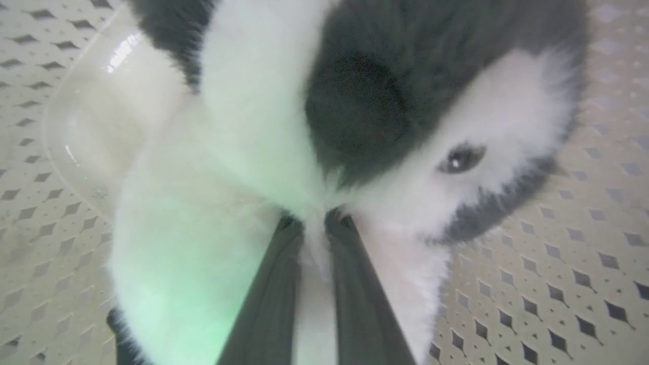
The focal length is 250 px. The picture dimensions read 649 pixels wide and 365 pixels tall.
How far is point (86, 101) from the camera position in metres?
0.140

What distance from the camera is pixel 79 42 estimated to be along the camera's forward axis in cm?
11.9

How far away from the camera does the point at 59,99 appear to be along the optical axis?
0.130 meters

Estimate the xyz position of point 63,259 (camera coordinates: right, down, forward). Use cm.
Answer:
(-13.8, 4.4, 12.6)

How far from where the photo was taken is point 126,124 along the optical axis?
15.2 centimetres

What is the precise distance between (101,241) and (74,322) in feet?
0.149

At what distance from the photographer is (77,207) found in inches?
5.54

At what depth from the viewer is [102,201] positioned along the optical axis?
6.03 inches

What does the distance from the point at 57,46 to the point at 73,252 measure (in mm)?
108

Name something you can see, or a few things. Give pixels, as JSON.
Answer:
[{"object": "plush toy", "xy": [284, 132]}]

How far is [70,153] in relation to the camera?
142mm

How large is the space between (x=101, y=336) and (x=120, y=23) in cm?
16.8

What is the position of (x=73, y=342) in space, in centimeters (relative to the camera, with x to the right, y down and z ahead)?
(-12.5, 8.4, 11.6)

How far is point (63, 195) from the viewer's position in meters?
0.135

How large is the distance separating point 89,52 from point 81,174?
7.2cm
